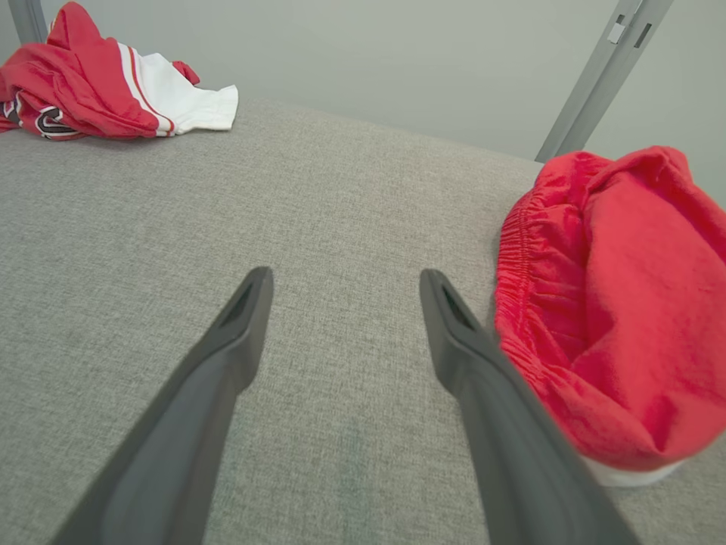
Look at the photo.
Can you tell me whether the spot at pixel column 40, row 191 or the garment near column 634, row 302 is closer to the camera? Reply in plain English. Comparing the spot at pixel column 40, row 191 with the garment near column 634, row 302, the nearer to the camera is the garment near column 634, row 302.
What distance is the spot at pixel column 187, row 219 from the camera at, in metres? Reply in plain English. Looking through the camera, the spot at pixel column 187, row 219 is about 0.215 metres away.
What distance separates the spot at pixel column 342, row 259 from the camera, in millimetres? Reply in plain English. The range from the camera to the spot at pixel column 342, row 259 is 216 millimetres.
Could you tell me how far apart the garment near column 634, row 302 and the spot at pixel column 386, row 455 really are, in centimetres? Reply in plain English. The straight-line distance between the garment near column 634, row 302 and the spot at pixel column 386, row 455 is 12.7 centimetres.
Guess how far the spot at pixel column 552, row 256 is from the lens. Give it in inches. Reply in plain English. The camera is separated from the spot at pixel column 552, row 256 by 8.4 inches.
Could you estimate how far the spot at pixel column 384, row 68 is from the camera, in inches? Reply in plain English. From where the picture was taken, the spot at pixel column 384, row 68 is about 24.5 inches away.
